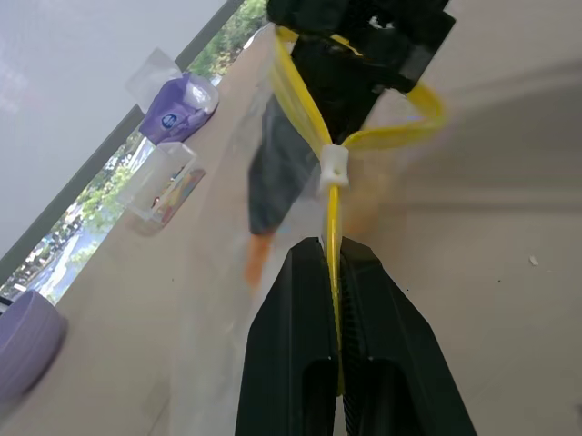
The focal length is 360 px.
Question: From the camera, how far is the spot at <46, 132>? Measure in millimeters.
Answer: It's 560 millimeters away.

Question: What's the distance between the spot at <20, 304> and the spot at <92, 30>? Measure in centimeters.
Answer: It's about 46.6 centimeters.

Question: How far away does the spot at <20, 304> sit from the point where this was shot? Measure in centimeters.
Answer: Its depth is about 38.0 centimeters.

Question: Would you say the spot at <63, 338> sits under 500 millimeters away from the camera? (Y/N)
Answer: Y.

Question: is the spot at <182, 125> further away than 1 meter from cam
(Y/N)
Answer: N.

